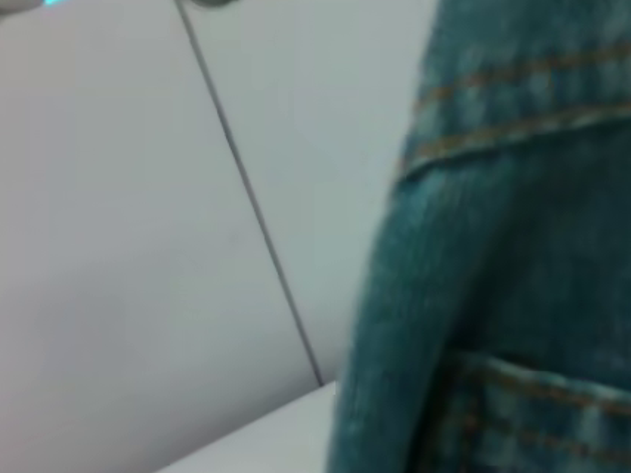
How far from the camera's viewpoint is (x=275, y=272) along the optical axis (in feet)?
2.21

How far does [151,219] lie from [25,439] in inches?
6.66

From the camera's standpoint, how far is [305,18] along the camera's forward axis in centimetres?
66.3

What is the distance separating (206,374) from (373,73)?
259mm

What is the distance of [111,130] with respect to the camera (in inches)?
24.47

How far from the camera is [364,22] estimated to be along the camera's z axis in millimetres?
679

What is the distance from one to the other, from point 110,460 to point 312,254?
20.6 cm

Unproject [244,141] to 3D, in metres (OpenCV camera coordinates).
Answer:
(-0.051, -0.069, 0.656)

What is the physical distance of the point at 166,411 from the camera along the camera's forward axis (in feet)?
2.14

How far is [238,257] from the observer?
662 mm

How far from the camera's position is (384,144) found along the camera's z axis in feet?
2.29

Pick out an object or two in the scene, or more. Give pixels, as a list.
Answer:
- shorts (597, 342)

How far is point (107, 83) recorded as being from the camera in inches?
24.38

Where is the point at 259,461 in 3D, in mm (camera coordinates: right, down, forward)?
(-37, 150, 598)

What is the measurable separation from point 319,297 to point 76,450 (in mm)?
204
